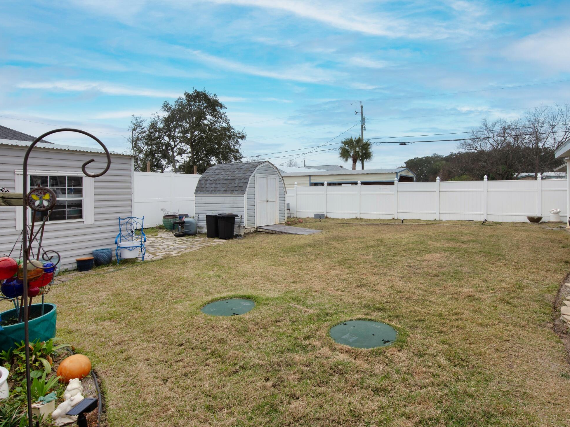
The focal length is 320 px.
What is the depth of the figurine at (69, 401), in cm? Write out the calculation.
Edges: (80, 380), (56, 425)
Physical size ≈ 30.9 cm
Size in the image = √((80 − 56)² + (425 − 380)²) = 51 px
Distance = focal length × physical size ÷ size in the image = 320 × 30.9 ÷ 51 = 193.9 cm
